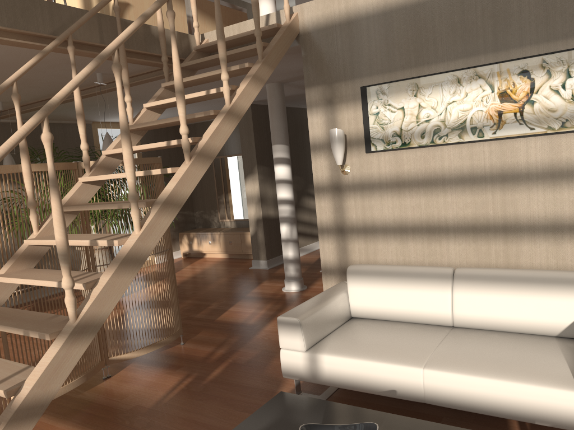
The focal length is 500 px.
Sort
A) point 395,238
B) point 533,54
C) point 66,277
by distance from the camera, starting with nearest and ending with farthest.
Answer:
point 66,277, point 533,54, point 395,238

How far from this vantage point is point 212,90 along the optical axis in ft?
11.1

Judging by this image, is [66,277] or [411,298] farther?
[411,298]

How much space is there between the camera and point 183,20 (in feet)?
18.9

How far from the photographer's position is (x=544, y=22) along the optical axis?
300 cm

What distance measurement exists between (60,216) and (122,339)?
2815mm

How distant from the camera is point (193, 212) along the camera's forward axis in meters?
9.30

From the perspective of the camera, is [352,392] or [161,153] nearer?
[352,392]

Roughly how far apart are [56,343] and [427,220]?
2.49 m

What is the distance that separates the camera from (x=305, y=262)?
7426 mm

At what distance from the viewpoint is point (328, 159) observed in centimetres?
391

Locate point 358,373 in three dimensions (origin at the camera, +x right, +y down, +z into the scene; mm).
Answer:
(394, 875, 2739)

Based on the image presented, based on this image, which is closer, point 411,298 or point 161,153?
point 411,298

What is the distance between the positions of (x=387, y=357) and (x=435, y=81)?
73.6 inches

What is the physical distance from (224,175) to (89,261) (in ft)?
17.2

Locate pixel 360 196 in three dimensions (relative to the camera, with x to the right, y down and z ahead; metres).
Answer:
(0.56, -0.14, 3.81)

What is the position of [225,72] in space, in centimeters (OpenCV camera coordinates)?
(-39, -90, 315)

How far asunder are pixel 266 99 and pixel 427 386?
17.0ft

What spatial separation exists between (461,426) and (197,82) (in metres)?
2.96

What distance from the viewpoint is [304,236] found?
8105 mm

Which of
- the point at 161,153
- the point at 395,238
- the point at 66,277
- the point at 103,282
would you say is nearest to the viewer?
the point at 66,277

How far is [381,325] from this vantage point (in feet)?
10.5

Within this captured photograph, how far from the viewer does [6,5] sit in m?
3.05
